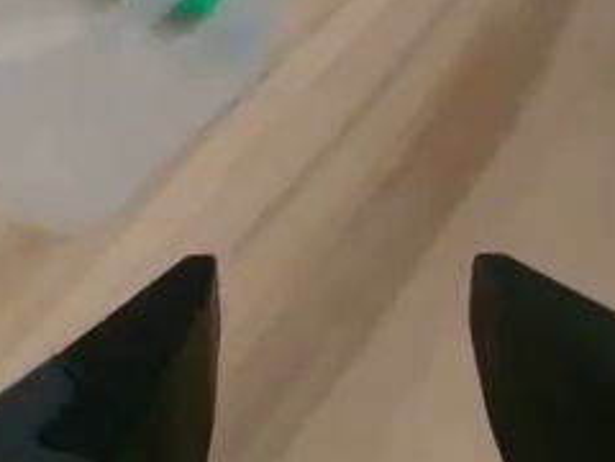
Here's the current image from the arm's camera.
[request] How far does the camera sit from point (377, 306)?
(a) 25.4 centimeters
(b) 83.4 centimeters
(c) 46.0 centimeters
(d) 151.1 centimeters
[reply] a
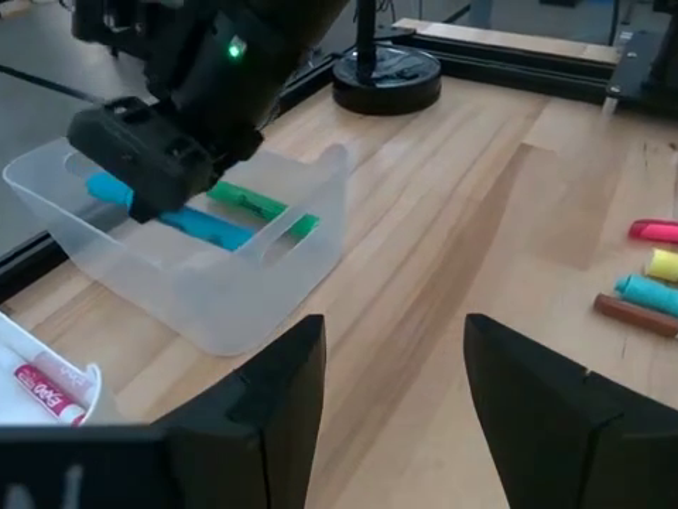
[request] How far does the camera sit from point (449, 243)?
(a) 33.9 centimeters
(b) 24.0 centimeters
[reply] a
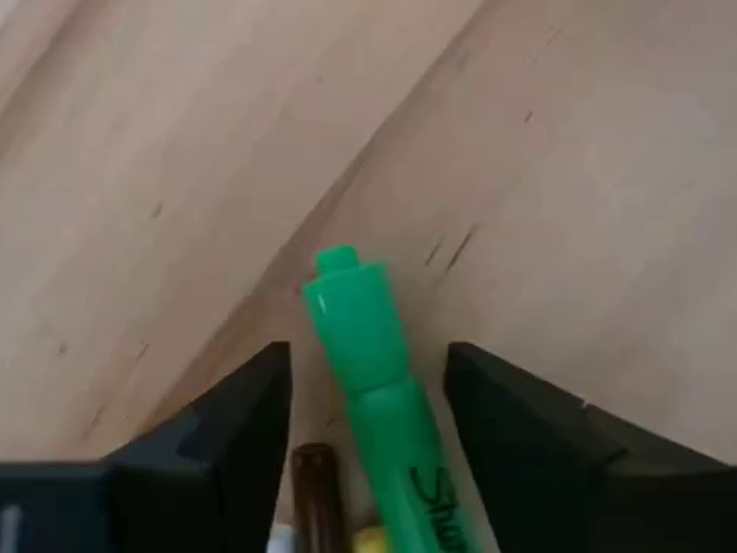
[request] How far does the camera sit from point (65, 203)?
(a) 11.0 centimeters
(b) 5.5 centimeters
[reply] a
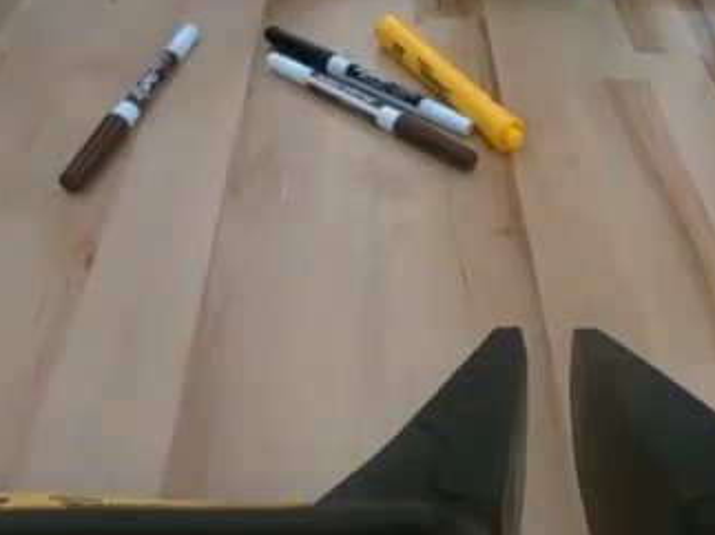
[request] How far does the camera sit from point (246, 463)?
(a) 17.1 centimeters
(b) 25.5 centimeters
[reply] b
